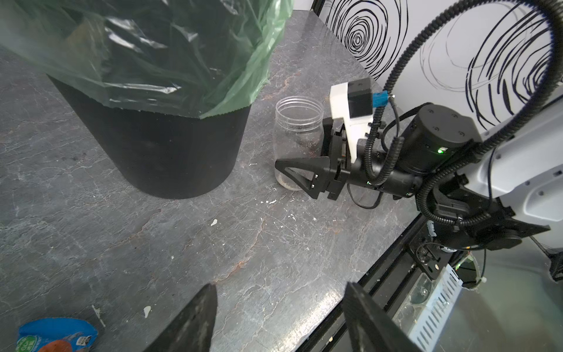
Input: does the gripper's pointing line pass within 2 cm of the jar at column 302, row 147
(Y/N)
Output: N
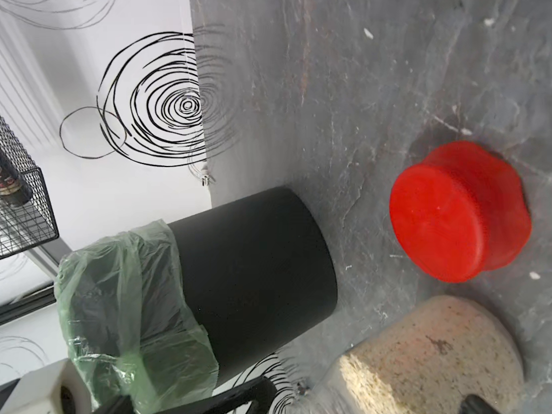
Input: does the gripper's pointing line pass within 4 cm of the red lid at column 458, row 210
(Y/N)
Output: N
